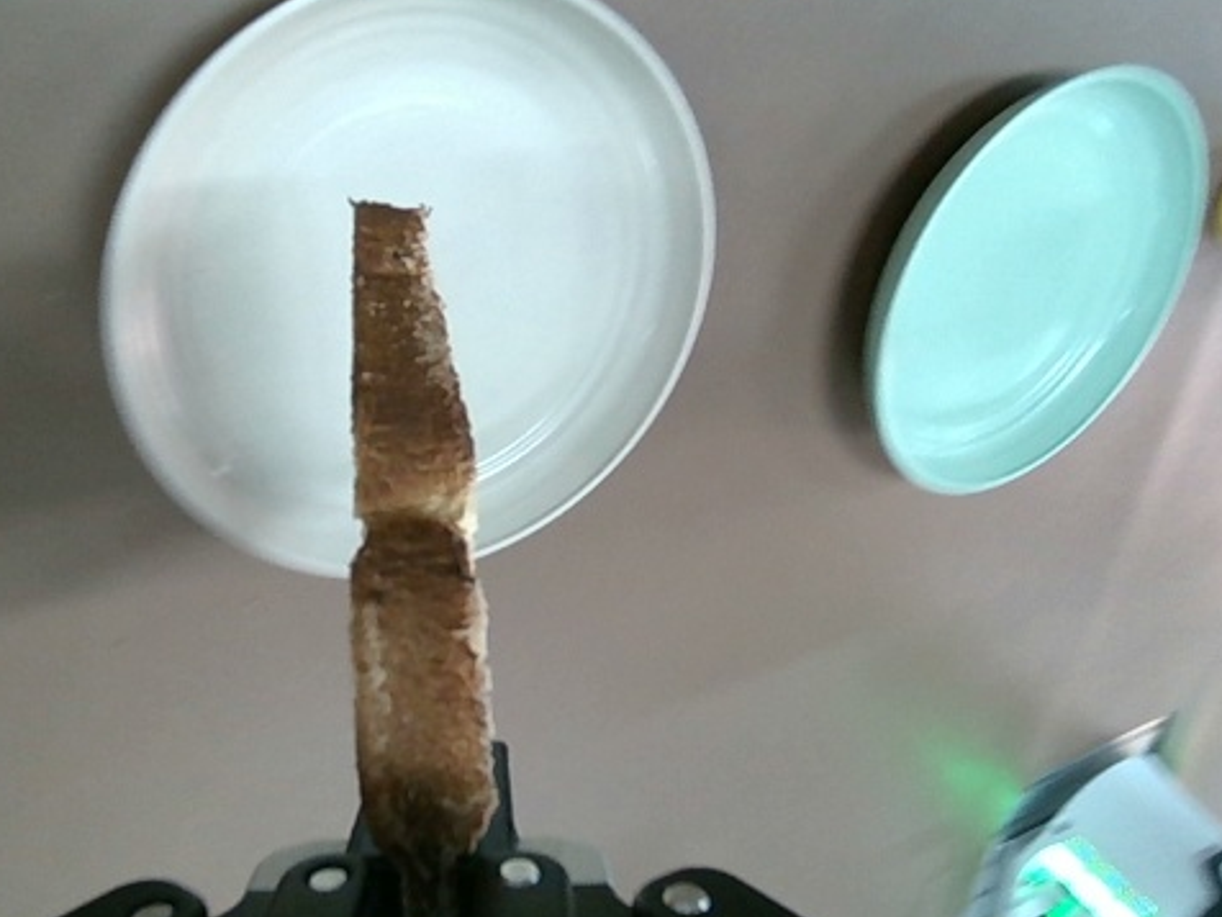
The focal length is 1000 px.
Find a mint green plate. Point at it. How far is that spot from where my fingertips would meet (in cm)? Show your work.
Where the fingertips would meet: pixel (446, 800), depth ≈ 16.4 cm
Mint green plate: pixel (1041, 265), depth ≈ 46.5 cm
Forward = object depth − fingertip depth = 46.5 − 16.4 = 30.1 cm
Right of the fingertips ≈ 26.1 cm
Down from the fingertips ≈ -13.7 cm
Distance = √(forward² + right² + down²) = √(30.1² + 26.1² + (-13.7)²) = 42.1 cm
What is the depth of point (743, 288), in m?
0.397
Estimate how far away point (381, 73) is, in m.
0.287
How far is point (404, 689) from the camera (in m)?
0.120
